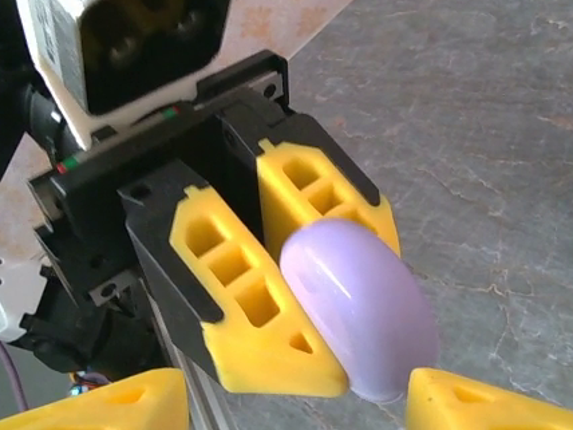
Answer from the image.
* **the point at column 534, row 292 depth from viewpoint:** 0.39 m
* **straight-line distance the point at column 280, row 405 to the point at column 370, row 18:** 0.49 m
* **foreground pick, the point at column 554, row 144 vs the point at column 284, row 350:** The point at column 284, row 350
